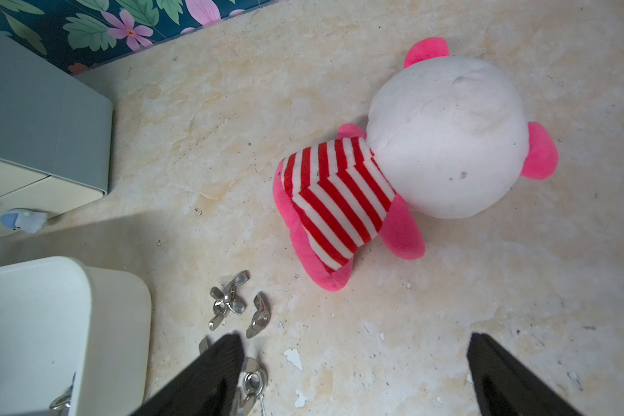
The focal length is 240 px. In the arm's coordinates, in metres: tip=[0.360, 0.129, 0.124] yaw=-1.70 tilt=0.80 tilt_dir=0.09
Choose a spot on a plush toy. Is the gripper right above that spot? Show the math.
Plush toy: at (446, 153)
Going straight down, the gripper lands at: (376, 320)
Offset right in the picture: about 0.053 m
Offset up in the picture: about 0.095 m
Picture right, in the arm's axes = (cos(yaw), sin(yaw)) = (cos(-1.70), sin(-1.70)) = (-0.129, -0.992)
Picture up, in the arm's axes = (-sin(yaw), cos(yaw)) = (0.992, -0.129)
Move = offset right * picture right + offset up * picture up = 0.053 * (-0.129, -0.992) + 0.095 * (0.992, -0.129) = (0.087, -0.065) m
Target = tip + move = (0.360, 0.129) + (0.087, -0.065) = (0.447, 0.064) m
Length of the move = sqrt(0.087^2 + (-0.065)^2) = 0.109 m
Lined up (within 0.02 m)? 0.109 >= 0.02, so no
